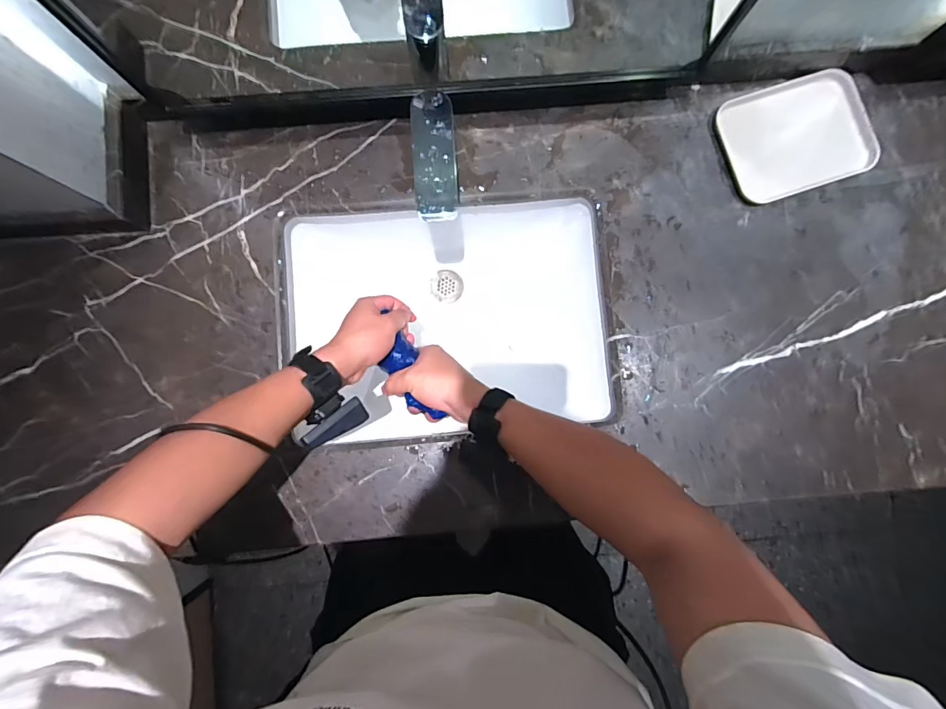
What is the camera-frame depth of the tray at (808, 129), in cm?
59.4
